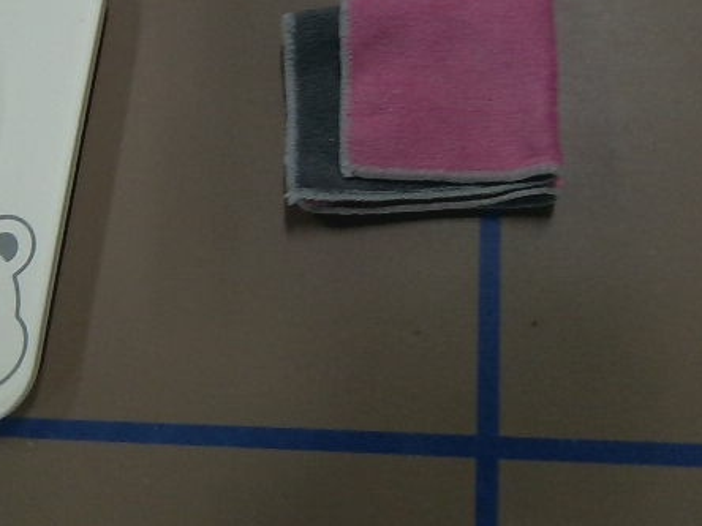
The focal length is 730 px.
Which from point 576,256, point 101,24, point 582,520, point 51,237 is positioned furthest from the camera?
point 101,24

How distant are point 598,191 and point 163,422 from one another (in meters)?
0.241

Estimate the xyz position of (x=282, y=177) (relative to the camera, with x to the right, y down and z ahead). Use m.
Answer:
(-0.036, -0.044, 0.377)

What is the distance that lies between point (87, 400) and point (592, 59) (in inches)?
12.13

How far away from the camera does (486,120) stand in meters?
0.361

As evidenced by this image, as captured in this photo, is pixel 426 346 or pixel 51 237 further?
pixel 51 237

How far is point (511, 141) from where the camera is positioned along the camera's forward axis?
359mm

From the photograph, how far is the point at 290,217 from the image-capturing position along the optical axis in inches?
14.68

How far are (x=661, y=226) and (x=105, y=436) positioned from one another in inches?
11.36

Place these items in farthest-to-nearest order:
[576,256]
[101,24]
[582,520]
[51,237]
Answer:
[101,24] → [51,237] → [576,256] → [582,520]

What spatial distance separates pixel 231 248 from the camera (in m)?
0.373

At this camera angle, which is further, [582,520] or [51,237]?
[51,237]

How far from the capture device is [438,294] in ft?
1.173

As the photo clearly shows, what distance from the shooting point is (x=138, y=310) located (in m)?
0.371

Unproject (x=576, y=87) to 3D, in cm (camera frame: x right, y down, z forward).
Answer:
(11.4, -8.9, 37.1)

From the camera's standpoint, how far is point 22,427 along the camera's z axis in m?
0.363

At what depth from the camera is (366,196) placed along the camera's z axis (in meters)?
0.363

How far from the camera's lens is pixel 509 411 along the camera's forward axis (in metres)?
0.342

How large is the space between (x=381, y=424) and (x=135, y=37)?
251 mm

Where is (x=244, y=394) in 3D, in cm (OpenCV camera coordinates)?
(-5.2, 6.4, 35.6)

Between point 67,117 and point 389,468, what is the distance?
252 millimetres

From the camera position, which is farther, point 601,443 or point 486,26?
point 486,26
